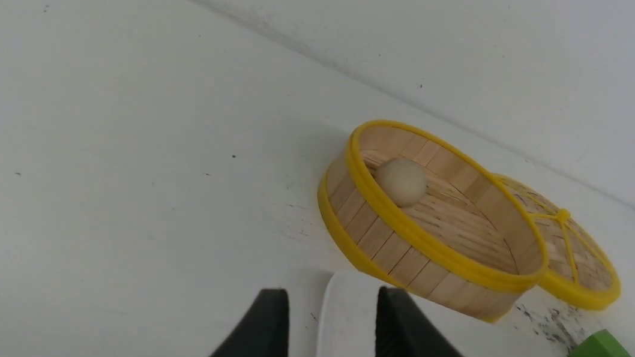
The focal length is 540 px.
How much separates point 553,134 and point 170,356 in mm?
805

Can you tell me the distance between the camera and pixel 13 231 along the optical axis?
1.068 ft

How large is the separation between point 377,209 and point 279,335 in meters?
0.363

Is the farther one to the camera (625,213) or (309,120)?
(625,213)

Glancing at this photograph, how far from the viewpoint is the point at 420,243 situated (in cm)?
43.9

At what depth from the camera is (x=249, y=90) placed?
0.633 meters

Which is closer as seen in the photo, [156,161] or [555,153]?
[156,161]

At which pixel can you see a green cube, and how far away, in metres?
(598, 354), 0.515 metres

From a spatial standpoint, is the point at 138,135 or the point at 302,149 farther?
the point at 302,149

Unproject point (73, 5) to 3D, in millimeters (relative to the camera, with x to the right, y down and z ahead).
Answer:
(-259, -184, 579)

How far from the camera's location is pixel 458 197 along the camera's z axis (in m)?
0.619

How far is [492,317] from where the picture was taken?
0.492 metres

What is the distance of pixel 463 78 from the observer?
2.789ft

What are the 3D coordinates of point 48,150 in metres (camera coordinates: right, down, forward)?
(-0.195, -0.020, 0.393)

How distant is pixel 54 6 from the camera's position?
557 mm

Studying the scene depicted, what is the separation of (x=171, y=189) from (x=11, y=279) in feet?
0.476

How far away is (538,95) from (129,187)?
0.699m

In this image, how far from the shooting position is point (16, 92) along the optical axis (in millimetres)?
424
